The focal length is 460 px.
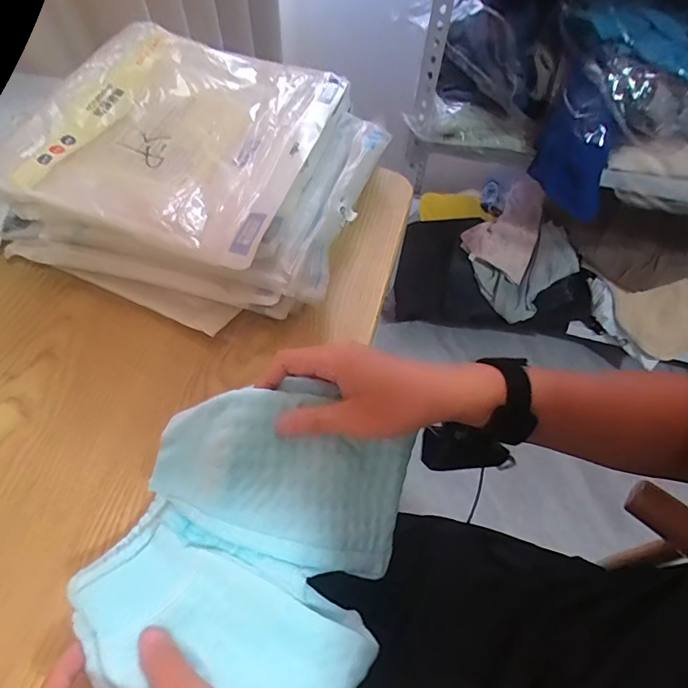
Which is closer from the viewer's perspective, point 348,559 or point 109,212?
point 348,559

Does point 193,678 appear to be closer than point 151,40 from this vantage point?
Yes

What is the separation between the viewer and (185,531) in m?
0.319

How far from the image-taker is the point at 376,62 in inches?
40.96

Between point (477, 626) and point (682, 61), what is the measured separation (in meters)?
0.836

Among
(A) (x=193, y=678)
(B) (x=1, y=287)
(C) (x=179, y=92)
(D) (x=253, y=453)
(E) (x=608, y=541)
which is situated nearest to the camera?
(A) (x=193, y=678)

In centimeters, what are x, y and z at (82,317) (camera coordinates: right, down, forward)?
(-24.3, -2.4, 43.1)

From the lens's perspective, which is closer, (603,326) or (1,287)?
(1,287)

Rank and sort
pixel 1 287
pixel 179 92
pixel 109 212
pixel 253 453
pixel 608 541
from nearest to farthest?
1. pixel 253 453
2. pixel 109 212
3. pixel 1 287
4. pixel 179 92
5. pixel 608 541

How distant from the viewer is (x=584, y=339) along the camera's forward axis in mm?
1221

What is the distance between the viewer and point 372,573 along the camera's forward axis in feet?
1.181

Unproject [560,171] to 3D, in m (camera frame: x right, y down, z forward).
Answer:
(0.380, -0.301, 0.804)

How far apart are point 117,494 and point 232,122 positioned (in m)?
0.375

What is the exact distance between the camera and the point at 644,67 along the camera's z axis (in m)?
0.700

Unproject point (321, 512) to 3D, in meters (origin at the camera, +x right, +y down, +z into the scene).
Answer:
(-0.016, 0.124, 0.332)

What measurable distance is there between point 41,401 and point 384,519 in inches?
11.93

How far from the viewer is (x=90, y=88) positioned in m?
0.480

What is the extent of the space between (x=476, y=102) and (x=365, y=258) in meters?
0.473

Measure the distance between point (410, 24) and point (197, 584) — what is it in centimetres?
94.7

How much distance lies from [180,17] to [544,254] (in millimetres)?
876

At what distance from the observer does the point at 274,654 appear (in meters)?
0.283

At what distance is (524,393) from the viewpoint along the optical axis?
0.330 metres

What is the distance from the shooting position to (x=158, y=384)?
40.0 centimetres
